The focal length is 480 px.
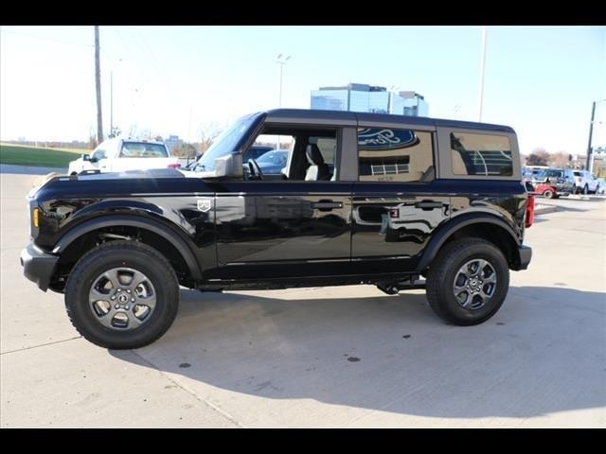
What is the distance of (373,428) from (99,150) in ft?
50.5

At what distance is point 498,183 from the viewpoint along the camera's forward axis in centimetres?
468

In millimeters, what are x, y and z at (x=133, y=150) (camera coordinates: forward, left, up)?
(14344, 5037, 2259)

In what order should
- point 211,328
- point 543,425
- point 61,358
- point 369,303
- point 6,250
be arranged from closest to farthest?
point 543,425, point 61,358, point 211,328, point 369,303, point 6,250

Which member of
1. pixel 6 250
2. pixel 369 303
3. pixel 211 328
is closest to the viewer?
pixel 211 328

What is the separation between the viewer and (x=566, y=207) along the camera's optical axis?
67.2 feet

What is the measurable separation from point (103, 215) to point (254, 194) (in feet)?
3.86

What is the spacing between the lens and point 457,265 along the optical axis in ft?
14.8

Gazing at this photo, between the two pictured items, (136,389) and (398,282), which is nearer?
(136,389)

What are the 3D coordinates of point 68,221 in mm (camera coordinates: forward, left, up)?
(3723, 1802, 40)

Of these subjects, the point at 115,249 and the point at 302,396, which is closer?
the point at 302,396

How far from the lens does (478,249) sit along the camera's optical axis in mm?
4539

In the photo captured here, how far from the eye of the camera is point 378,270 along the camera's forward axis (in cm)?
443

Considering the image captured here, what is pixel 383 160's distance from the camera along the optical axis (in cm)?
435

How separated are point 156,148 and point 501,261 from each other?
40.1ft

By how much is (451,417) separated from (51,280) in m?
3.12

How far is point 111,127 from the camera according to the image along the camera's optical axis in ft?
164

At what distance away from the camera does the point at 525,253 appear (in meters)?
4.78

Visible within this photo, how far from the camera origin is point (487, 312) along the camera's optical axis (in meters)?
4.65

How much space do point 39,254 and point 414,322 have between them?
3.36 meters

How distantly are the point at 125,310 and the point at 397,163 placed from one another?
8.69 ft

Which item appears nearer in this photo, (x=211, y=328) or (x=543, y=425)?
(x=543, y=425)

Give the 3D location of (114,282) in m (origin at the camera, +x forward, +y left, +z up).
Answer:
(3.80, 1.48, -0.43)
